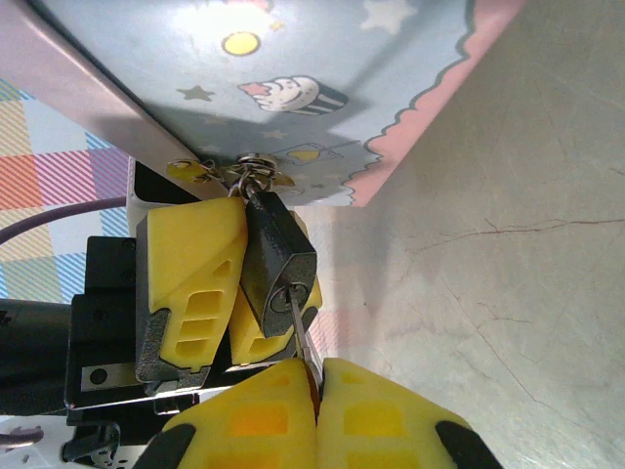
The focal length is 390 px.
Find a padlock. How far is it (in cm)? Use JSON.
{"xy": [275, 256], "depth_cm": 9.8}
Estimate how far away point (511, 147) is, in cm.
10.9
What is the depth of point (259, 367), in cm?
15.5
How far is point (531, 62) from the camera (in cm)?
9.8
